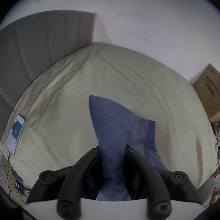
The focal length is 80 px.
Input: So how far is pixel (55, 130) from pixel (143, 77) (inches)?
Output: 19.5
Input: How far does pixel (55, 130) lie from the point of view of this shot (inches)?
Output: 7.9
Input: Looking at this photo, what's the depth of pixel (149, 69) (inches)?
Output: 20.3
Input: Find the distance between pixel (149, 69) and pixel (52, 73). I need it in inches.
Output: 25.2
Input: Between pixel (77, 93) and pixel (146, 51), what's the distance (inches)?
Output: 35.8
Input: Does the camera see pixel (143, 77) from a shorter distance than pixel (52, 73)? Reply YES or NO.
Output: NO
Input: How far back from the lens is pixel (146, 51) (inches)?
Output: 27.7
